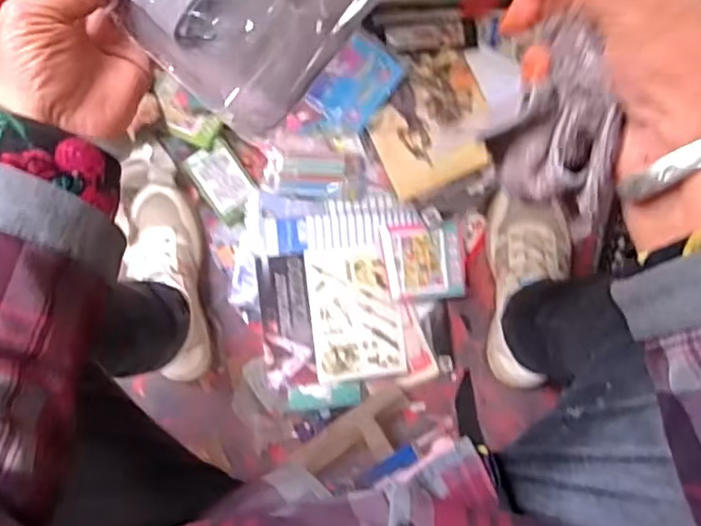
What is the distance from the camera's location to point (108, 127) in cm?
31.7

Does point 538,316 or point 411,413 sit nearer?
point 538,316

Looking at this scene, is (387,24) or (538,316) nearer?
(538,316)

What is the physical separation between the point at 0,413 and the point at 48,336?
39 mm

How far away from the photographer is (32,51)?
0.951ft

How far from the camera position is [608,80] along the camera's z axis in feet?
0.905

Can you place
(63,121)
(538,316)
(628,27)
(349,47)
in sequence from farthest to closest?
(349,47) > (538,316) > (63,121) > (628,27)

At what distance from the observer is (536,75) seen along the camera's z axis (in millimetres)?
304

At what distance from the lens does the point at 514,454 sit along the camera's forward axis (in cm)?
44.6

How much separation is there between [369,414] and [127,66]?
1.777 feet

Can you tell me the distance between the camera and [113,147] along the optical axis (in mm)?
323

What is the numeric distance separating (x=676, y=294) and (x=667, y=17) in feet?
0.369

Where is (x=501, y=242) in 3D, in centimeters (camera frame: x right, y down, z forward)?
(17.5, -2.4, 75.3)

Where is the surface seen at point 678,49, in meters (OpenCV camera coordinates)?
(0.126, -0.082, 0.254)

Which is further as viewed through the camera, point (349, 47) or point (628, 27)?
point (349, 47)

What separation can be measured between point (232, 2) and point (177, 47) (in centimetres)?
3.7

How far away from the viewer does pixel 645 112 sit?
26.8 cm

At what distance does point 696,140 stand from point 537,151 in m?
0.064

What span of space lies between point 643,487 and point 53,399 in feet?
1.058

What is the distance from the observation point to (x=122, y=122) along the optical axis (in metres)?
0.324

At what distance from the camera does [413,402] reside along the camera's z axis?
2.603ft

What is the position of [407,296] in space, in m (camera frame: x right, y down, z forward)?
(0.069, 0.040, 0.780)

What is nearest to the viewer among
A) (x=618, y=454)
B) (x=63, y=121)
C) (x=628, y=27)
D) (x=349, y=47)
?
(x=628, y=27)
